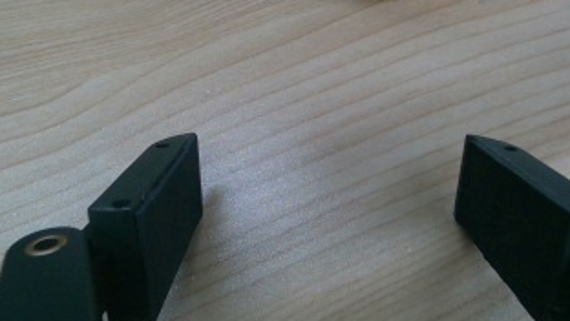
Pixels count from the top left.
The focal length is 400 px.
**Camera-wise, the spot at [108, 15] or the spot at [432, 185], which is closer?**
the spot at [432, 185]

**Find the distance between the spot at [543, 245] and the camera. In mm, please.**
roughly 66 mm

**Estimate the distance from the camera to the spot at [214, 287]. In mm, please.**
roughly 98 mm

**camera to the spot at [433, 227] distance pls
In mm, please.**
roughly 104 mm

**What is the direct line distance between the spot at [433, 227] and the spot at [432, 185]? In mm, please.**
roughly 12 mm

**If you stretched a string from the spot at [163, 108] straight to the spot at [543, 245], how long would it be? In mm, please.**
roughly 102 mm

